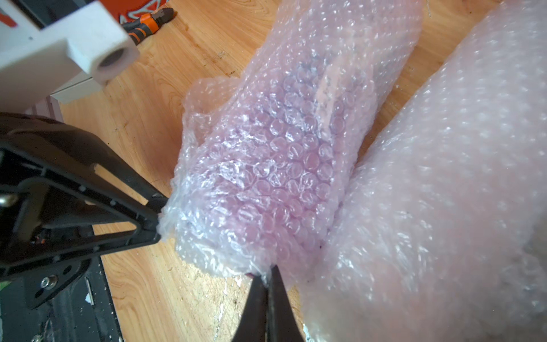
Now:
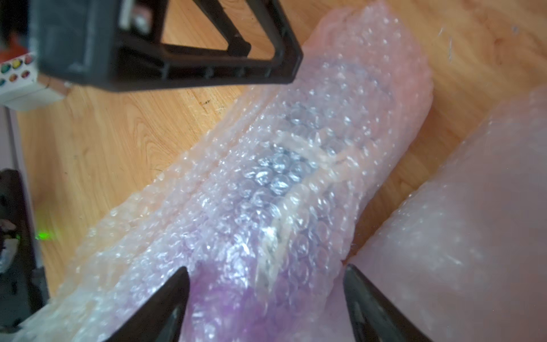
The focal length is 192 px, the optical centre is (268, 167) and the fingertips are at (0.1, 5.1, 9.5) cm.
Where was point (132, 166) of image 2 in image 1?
[170, 129]
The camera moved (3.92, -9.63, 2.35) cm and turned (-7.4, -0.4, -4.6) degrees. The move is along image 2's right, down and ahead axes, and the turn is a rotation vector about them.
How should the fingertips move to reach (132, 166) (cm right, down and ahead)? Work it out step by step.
Same point in image 1: (170, 129)
Lens distortion: small
Without the rotation = (170, 129) rotated by (7.4, 0.4, 4.6) degrees = (173, 95)
Disparity in y = 95 − 166 = -71 px
Pixels from centre = 95 − 167 = -72 px
Depth = (focal length × move down − pixels from centre × move ahead) ÷ disparity = (192 × (-9.63) − (-72) × 2.35) ÷ (-71) = (-1848.96 − (-169.2)) ÷ (-71) = -1679.76 ÷ (-71) = 23.7 cm
Right of the camera = (x − centre x) × depth ÷ focal length = (132 − 268) × 23.7 ÷ 192 = -16.8 cm
Down from the camera = (y − centre y) × depth ÷ focal length = (166 − 167) × 23.7 ÷ 192 = -0.1 cm
From the fingertips = (right, down, depth) − fingertips = (-16.8, -0.1, 23.7) − (0.1, 5.1, 9.5) = (-16.9, -5.2, 14.2) cm
Between the fingers? no
